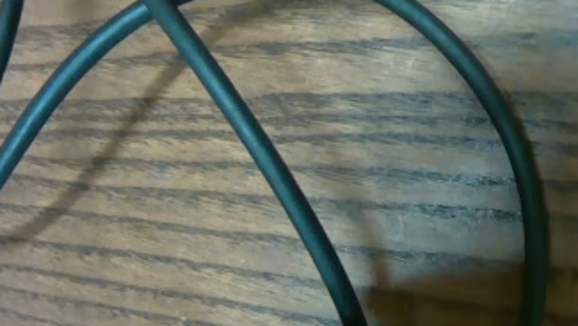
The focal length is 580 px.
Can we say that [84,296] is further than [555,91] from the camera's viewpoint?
Yes

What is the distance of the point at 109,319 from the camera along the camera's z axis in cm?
14.2

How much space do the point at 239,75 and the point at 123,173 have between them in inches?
1.47

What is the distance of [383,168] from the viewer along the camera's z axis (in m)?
0.111

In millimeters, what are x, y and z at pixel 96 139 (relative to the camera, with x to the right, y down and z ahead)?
(-44, -6, 143)

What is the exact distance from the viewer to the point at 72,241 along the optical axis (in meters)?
0.147

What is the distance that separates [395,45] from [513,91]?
24 millimetres

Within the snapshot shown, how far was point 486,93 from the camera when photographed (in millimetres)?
100

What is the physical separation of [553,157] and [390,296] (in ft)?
0.133

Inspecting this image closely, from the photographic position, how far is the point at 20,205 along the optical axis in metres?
0.155

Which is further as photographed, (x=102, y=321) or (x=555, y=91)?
(x=102, y=321)

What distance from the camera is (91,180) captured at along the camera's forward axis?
144 millimetres

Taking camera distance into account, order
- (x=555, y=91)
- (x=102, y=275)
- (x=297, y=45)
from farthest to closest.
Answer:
(x=102, y=275)
(x=297, y=45)
(x=555, y=91)

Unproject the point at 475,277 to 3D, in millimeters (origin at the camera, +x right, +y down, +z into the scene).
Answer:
(35, 21, 103)

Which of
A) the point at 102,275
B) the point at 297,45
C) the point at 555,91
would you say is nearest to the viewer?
the point at 555,91

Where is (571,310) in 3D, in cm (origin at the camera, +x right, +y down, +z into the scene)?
(5.0, 2.6, 9.5)

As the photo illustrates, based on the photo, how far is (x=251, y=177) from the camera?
12.4 centimetres

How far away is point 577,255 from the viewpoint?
0.095m

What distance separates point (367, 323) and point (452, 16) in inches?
2.41

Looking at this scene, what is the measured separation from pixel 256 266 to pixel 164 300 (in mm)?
26

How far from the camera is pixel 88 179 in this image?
0.145m

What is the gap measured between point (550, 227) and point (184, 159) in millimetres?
78

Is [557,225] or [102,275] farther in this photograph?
[102,275]
